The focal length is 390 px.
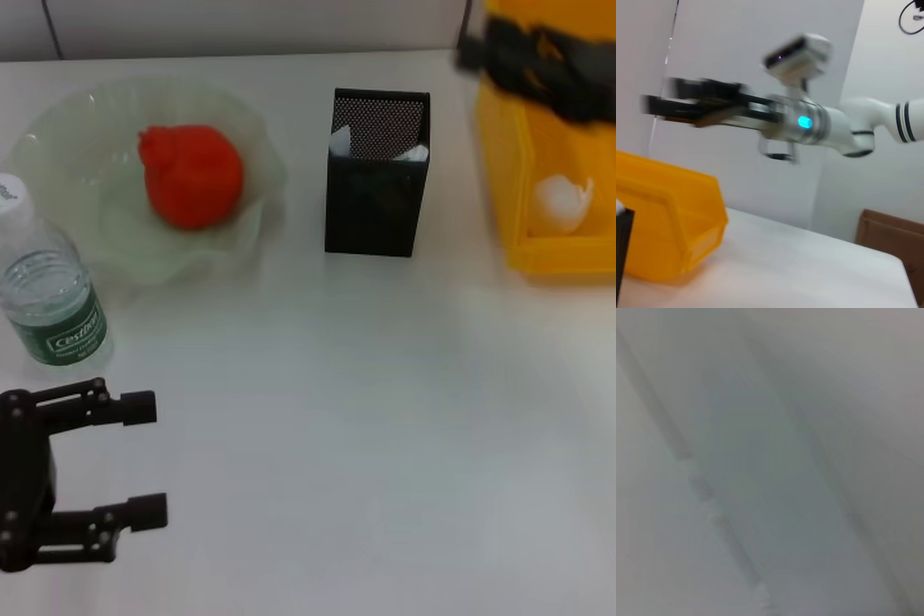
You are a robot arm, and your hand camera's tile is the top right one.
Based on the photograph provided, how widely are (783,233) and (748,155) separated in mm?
199

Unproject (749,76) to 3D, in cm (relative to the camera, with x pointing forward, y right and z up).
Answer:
(85.4, -4.4, 17.0)

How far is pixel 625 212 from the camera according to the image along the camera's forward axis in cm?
38.8

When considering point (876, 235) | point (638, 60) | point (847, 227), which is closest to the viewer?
point (638, 60)

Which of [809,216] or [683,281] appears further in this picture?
[809,216]

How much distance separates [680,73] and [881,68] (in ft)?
6.46

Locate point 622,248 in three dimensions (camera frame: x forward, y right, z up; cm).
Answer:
(38.3, -14.2, -9.1)

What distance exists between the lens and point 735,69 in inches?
33.74

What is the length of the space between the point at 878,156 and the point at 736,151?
1975 mm

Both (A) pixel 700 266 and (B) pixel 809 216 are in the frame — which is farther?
(B) pixel 809 216

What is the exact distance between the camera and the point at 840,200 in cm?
274.3

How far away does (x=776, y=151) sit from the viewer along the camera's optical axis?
86.9 centimetres

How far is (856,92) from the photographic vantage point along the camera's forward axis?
2.62m

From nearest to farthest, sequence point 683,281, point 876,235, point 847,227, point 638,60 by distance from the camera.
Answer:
1. point 683,281
2. point 638,60
3. point 876,235
4. point 847,227

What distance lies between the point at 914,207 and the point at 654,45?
2.31 metres

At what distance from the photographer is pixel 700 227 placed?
572mm

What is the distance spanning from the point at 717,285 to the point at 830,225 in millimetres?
2348

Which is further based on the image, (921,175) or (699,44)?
(921,175)

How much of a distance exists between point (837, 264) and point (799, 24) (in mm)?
493

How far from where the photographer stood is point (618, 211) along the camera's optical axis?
386 millimetres

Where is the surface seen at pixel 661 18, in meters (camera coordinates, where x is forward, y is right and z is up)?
(0.824, -0.225, 0.280)

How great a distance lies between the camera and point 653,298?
447 millimetres

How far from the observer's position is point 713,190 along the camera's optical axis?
572 mm
